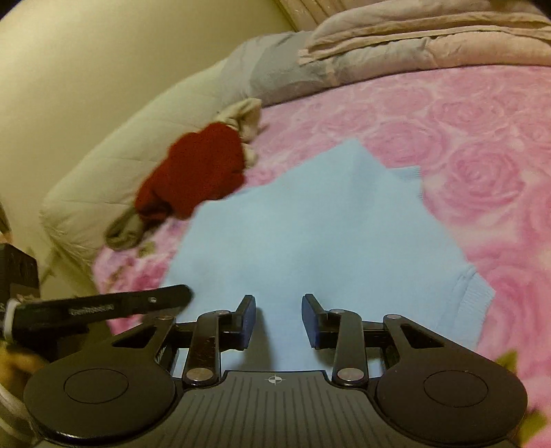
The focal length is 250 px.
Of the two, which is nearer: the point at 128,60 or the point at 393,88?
the point at 393,88

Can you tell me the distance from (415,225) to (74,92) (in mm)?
1342

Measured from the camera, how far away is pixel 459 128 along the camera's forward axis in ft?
0.80

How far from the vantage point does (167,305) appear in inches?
7.91

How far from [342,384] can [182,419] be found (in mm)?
38

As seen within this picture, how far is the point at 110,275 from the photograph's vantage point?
482 mm

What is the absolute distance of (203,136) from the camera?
49.7 cm

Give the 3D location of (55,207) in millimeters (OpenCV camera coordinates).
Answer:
(-732, -100, 632)

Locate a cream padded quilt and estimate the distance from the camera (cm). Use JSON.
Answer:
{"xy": [121, 172], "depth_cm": 76.4}

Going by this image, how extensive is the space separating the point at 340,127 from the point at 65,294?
990 mm

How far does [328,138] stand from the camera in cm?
39.3

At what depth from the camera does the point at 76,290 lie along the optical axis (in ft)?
2.35

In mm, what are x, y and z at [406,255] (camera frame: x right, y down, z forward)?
(90, 12, 157)

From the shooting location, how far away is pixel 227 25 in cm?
113.7

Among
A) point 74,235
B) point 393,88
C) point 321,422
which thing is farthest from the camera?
point 74,235

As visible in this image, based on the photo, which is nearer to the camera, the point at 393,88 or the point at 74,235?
the point at 393,88

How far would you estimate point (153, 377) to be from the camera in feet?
0.17

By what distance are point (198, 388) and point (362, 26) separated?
720 millimetres
